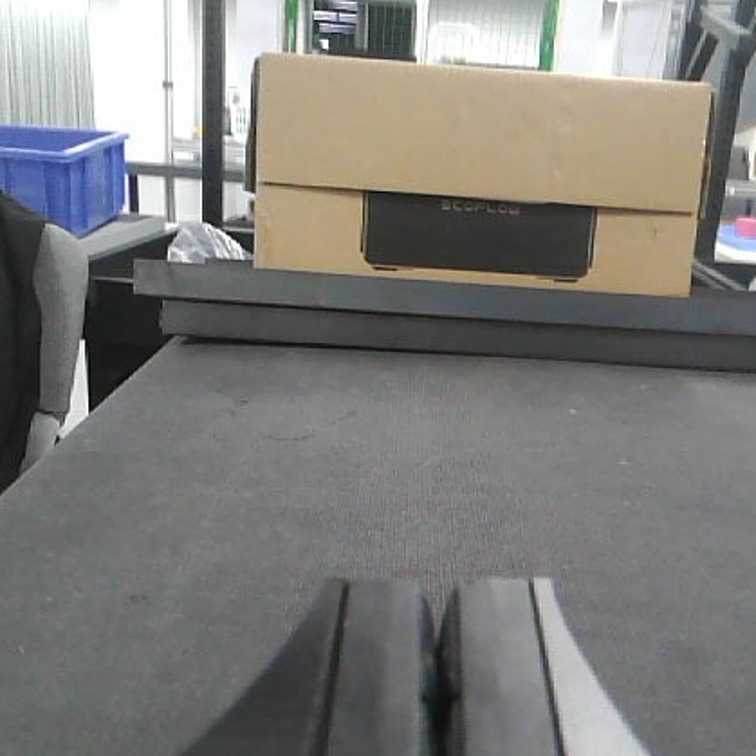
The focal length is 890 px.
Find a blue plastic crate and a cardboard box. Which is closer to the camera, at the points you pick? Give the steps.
Blue plastic crate: pixel (9, 163), depth ≈ 152.0 cm
Cardboard box: pixel (480, 170), depth ≈ 91.7 cm
Compare the depths: 91.7 < 152.0
Closer: cardboard box
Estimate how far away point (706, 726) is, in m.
0.386
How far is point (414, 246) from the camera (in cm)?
93.1
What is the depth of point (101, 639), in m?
0.423
